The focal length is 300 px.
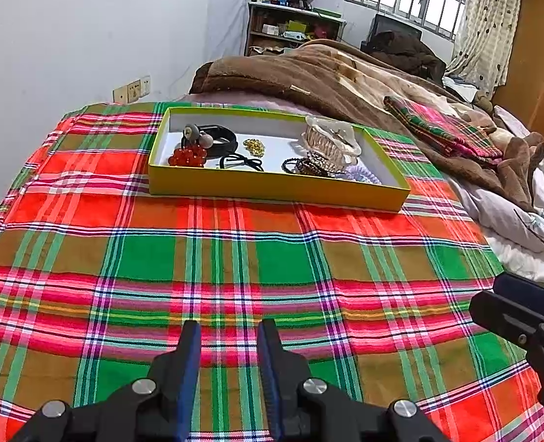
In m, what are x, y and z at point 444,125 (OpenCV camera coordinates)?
(0.553, -0.309, 0.813)

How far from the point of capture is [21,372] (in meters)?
0.122

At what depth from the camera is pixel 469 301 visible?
25.4 cm

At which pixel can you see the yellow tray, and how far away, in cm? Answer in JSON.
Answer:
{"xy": [276, 191], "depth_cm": 28.9}

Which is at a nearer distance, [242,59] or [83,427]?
[83,427]

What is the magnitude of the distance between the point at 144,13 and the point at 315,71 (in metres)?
0.848

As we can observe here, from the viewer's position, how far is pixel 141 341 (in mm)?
167

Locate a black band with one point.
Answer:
[217,140]

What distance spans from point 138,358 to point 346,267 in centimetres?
17.8

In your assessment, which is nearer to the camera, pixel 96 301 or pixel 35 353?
pixel 35 353

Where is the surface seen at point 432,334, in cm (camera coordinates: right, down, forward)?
(14.0, 9.0, 21.6)

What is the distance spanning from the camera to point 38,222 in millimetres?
213

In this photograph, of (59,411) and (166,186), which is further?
(166,186)

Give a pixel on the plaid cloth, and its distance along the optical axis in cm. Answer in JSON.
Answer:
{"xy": [232, 267], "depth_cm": 22.9}

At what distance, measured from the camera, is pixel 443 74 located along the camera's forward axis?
2.024 metres

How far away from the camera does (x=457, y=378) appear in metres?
0.187

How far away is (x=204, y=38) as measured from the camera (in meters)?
1.538

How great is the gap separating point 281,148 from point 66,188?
25.9cm

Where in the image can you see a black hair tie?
(240, 162)

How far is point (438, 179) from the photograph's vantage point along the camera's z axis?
0.425 metres
